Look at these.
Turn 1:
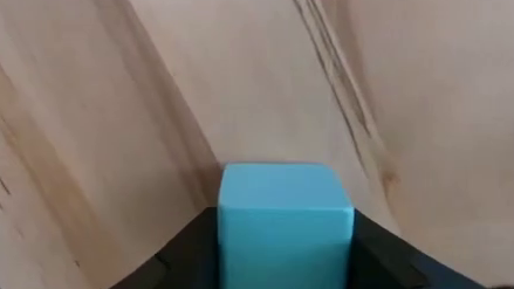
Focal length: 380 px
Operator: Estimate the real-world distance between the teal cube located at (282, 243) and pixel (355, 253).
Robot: 0.6 in
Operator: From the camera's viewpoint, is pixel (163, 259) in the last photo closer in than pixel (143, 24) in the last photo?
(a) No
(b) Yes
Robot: (b) Yes
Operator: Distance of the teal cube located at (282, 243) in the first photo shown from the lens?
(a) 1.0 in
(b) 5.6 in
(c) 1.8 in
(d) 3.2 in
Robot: (d) 3.2 in
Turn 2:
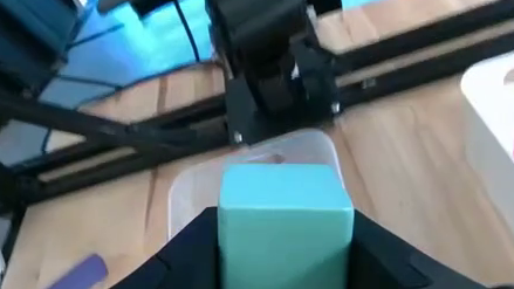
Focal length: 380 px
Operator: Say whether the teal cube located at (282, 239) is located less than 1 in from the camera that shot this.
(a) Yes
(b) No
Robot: (b) No
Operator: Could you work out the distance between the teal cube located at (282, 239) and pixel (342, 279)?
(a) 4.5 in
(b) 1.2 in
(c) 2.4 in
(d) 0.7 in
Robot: (d) 0.7 in
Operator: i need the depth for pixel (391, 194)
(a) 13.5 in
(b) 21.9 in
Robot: (a) 13.5 in
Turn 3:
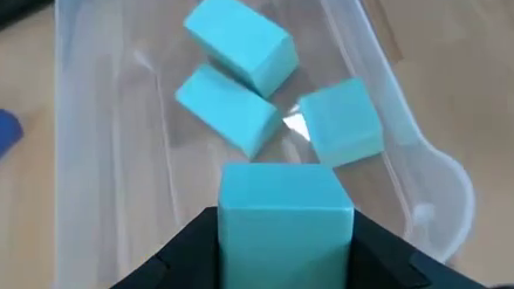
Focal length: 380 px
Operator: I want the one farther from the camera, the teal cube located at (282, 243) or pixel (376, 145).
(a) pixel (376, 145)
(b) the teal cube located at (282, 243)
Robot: (a) pixel (376, 145)
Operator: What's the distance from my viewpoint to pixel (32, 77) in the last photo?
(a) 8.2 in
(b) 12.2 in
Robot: (b) 12.2 in
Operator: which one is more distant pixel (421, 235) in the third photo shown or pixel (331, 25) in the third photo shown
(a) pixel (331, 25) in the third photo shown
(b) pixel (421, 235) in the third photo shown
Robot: (a) pixel (331, 25) in the third photo shown
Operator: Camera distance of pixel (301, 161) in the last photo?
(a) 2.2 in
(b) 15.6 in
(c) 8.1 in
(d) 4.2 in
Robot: (c) 8.1 in
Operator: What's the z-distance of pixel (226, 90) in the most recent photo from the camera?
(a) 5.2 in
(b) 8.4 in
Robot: (b) 8.4 in
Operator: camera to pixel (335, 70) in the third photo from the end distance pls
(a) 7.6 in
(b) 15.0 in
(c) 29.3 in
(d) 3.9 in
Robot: (d) 3.9 in
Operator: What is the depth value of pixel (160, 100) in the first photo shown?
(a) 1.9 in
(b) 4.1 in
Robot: (b) 4.1 in
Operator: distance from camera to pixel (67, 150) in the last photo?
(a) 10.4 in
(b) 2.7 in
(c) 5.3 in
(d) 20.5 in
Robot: (a) 10.4 in
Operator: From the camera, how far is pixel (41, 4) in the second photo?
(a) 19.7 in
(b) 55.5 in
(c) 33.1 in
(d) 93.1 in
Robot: (d) 93.1 in
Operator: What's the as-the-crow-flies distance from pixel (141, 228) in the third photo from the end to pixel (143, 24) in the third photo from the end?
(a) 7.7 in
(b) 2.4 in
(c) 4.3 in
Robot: (b) 2.4 in
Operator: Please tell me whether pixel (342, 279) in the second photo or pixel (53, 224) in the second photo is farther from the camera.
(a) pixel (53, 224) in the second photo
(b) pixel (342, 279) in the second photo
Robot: (a) pixel (53, 224) in the second photo
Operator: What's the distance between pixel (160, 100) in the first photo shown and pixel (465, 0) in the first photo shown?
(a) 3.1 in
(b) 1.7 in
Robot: (a) 3.1 in
